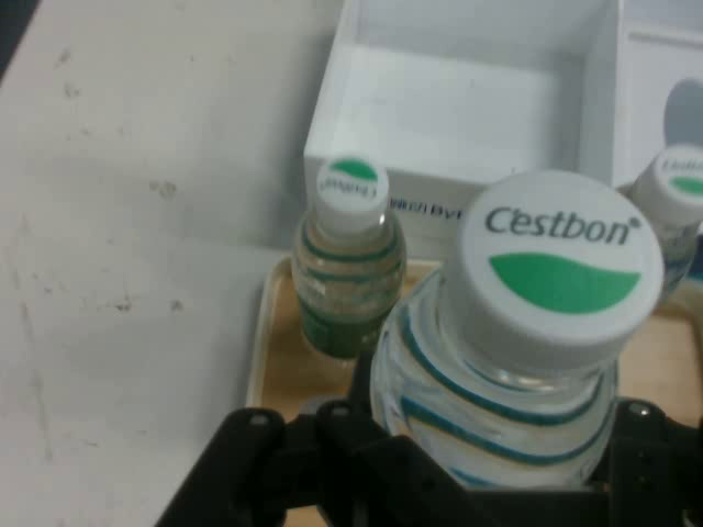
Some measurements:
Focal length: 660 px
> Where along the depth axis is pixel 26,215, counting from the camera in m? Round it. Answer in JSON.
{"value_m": 0.48}
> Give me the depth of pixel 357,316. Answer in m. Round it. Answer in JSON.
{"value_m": 0.33}
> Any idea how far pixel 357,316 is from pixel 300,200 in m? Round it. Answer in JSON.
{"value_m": 0.18}
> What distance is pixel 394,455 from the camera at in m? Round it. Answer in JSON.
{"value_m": 0.11}
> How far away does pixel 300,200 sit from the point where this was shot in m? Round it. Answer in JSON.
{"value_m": 0.49}
